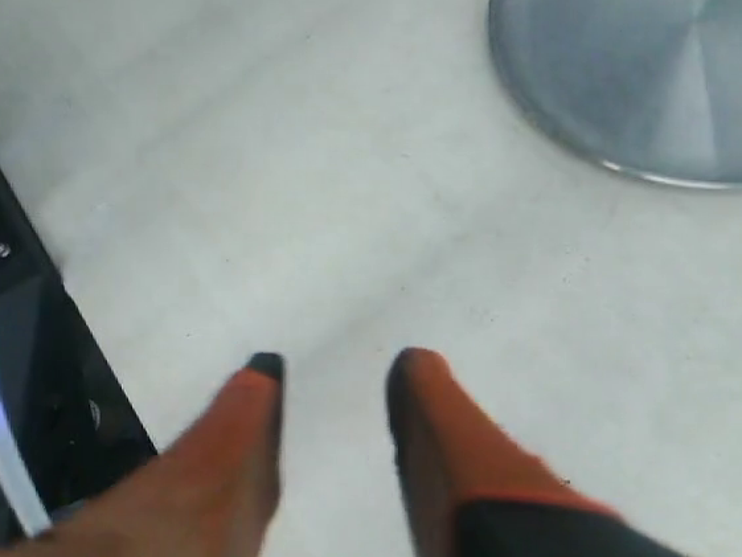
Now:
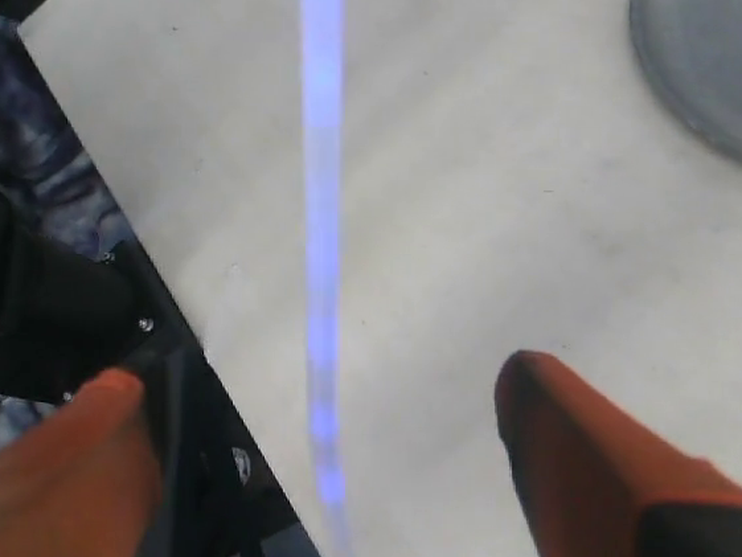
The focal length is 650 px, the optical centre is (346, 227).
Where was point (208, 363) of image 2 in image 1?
[66, 292]
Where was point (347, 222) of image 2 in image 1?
[219, 169]
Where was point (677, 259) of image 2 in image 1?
[503, 223]
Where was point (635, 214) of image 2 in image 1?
[474, 183]
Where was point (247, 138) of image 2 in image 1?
[125, 77]
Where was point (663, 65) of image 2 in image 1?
[510, 57]
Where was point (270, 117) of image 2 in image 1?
[150, 59]
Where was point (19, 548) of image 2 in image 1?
on the gripper
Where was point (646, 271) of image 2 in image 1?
[477, 231]
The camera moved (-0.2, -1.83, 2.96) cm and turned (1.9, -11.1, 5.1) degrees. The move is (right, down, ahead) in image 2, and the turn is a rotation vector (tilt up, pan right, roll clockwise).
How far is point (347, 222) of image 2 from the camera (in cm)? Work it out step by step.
Match in image 1: (219, 169)
Lens distortion: small
Without the rotation = (219, 169) rotated by (-1.9, 11.1, -5.1) degrees = (343, 197)
Parallax in y = 197 - 222 = -25 px
Pixels from centre = 197 - 227 = -30 px
Depth = (focal length * move down - pixels from centre * move ahead) / parallax = (650 * (-1.83) - (-30) * 2.96) / (-25) = (-1189.5 - (-88.8)) / (-25) = -1100.7 / (-25) = 44.0 cm
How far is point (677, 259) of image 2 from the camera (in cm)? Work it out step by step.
Match in image 1: (503, 223)
Lens distortion: small
Without the rotation = (503, 223) rotated by (-1.9, 11.1, -5.1) degrees = (644, 224)
Parallax in y = 224 - 259 = -35 px
Pixels from centre = 224 - 227 = -3 px
Depth = (focal length * move down - pixels from centre * move ahead) / parallax = (650 * (-1.83) - (-3) * 2.96) / (-35) = (-1189.5 - (-8.88)) / (-35) = -1180.62 / (-35) = 33.7 cm
